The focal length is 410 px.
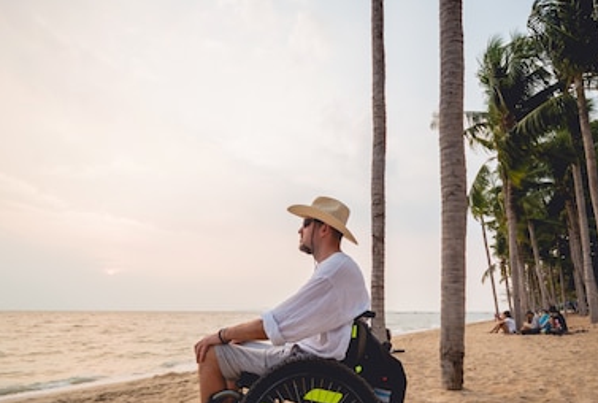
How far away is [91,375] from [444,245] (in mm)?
9253

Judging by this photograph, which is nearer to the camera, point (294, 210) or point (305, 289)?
point (305, 289)

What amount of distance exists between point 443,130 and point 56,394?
26.0 feet

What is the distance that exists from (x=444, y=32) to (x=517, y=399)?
5.04 m

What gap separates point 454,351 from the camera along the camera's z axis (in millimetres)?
5204

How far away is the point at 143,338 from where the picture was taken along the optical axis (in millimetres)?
22375

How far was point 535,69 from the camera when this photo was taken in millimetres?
16357

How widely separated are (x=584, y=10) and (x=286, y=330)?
12.0 meters

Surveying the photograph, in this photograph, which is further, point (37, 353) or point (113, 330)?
point (113, 330)

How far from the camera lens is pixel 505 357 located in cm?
814

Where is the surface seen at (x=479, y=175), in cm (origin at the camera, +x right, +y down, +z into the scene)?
(1001, -129, 2238)

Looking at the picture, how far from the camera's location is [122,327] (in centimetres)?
3516

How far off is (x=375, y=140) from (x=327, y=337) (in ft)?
21.8

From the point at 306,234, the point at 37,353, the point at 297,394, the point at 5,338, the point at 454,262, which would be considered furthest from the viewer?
the point at 5,338

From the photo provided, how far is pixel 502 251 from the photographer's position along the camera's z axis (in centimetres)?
3384

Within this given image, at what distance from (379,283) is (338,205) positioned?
5616 millimetres

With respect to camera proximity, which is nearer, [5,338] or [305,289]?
[305,289]

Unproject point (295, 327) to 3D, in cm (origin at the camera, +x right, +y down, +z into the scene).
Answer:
(-1, 64, 197)

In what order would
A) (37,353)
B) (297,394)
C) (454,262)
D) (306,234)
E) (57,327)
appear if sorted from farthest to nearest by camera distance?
(57,327) > (37,353) > (454,262) > (306,234) > (297,394)

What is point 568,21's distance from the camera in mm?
10491

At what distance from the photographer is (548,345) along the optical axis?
9.86 metres

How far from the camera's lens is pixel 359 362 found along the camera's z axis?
2.02 metres

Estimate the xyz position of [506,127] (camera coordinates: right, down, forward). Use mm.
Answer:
(8431, -2849, 16637)
